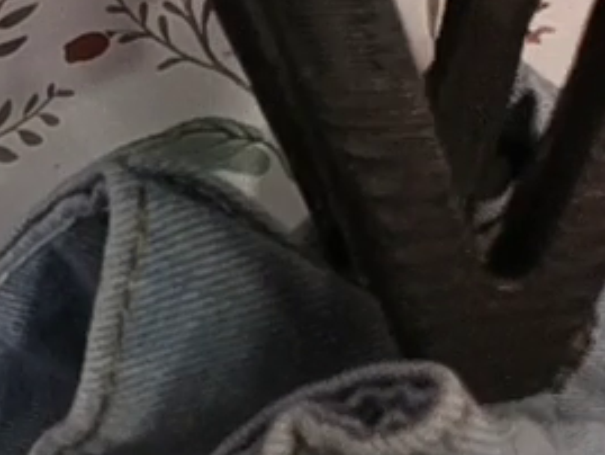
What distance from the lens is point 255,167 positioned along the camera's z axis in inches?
5.80

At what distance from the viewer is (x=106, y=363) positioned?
0.117 meters

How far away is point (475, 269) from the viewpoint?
0.070 meters

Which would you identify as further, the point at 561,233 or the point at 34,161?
the point at 34,161

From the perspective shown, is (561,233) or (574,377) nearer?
(561,233)

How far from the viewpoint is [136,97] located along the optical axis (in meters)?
0.148

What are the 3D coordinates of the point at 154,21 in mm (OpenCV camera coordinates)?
(-30, -42, 152)

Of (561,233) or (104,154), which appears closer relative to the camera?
(561,233)

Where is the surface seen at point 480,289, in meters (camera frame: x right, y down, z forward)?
(0.017, 0.006, 0.071)

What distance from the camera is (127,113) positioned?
148mm

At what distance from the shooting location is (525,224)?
7.4 cm

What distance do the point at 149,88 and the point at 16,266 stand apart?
45 mm

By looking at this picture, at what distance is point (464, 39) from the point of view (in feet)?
0.363

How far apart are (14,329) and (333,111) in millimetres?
89

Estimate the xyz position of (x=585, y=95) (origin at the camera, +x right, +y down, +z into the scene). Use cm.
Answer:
(2.6, -1.2, 6.8)

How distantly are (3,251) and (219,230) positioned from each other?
0.045 metres

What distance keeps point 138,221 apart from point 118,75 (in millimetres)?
46

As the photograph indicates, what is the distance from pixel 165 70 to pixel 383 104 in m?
0.097

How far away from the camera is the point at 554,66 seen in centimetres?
15.7

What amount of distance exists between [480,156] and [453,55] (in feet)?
0.052

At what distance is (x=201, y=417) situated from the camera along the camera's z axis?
4.78 inches
